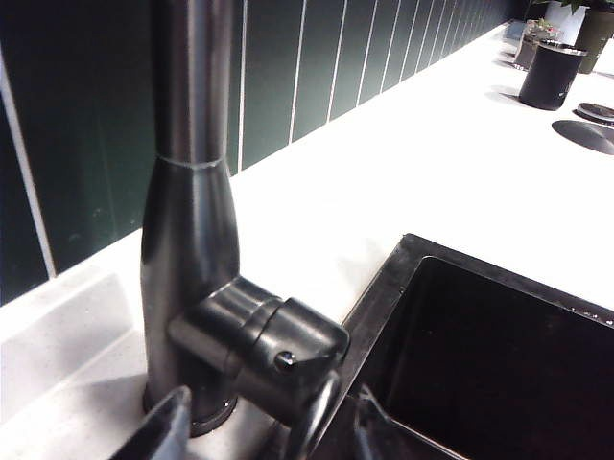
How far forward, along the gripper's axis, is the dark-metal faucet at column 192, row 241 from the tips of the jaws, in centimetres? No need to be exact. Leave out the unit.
7
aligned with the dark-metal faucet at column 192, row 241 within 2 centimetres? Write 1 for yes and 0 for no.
0
